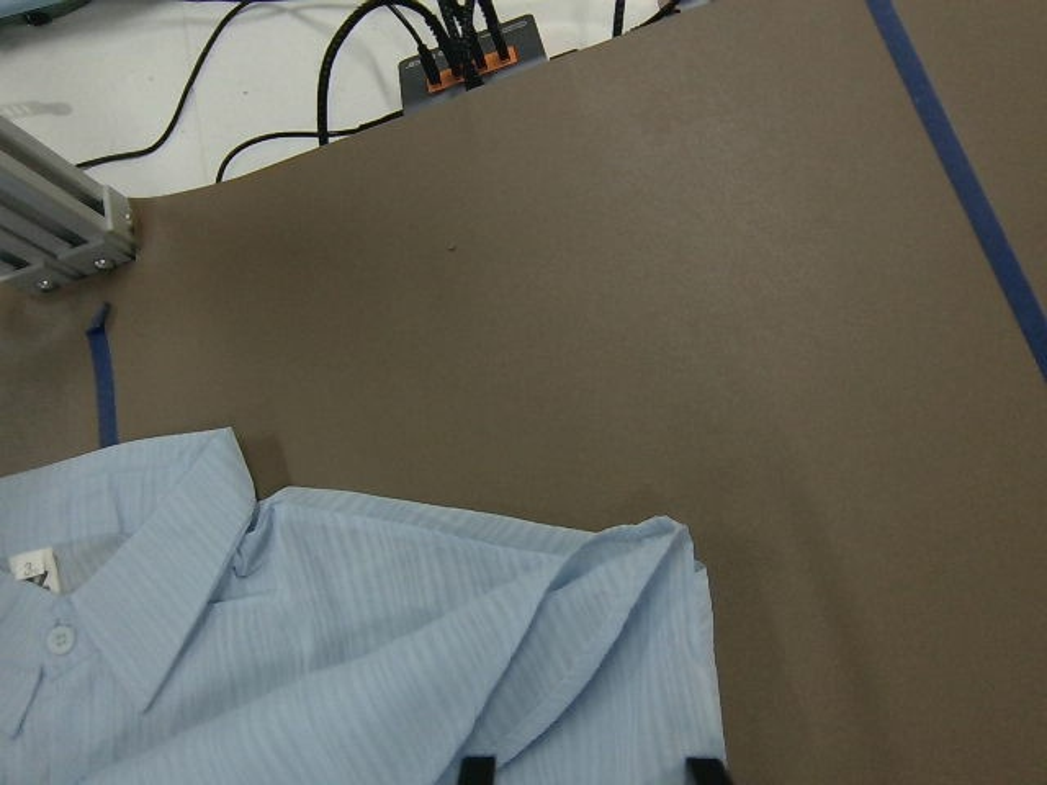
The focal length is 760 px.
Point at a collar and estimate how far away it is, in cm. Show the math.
Position in the image: (175, 494)
Edges: (127, 444), (127, 692)
Size in pixels = 692 − 444 = 248 px
True size ≈ 11.0 cm
Distance from the camera = focal length × true size / size in pixels = 760 × 11.0 / 248 = 33.7 cm
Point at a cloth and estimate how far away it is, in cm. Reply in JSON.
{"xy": [300, 636], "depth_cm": 31.5}
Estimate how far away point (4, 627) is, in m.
0.34
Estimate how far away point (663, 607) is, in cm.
25.2
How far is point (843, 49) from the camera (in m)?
0.34
